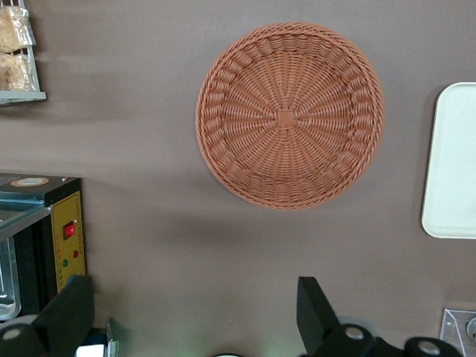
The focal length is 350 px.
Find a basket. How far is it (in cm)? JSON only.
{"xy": [290, 115], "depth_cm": 58.5}
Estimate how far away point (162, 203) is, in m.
0.66
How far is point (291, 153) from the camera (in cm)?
59.8
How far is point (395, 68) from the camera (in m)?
0.56
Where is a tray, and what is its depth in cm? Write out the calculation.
Location: (471, 166)
Edge pixels: (464, 82), (464, 238)
Size in the image = 238 − 82 = 156 px
True size ≈ 26.8 cm
Distance from the camera = focal length × true size / size in the image = 350 × 26.8 / 156 = 60.1 cm
